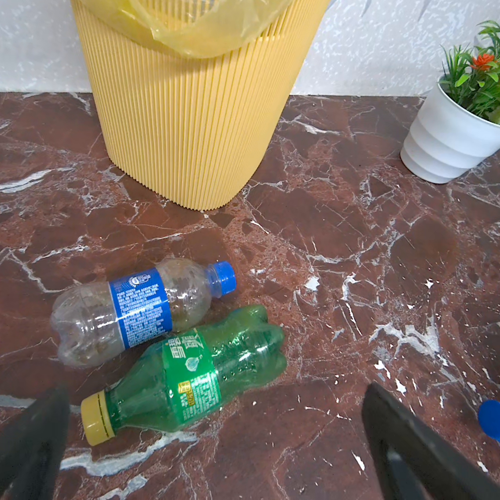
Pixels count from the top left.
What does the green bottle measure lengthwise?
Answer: about 157 millimeters
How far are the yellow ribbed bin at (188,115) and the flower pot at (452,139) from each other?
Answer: about 393 millimeters
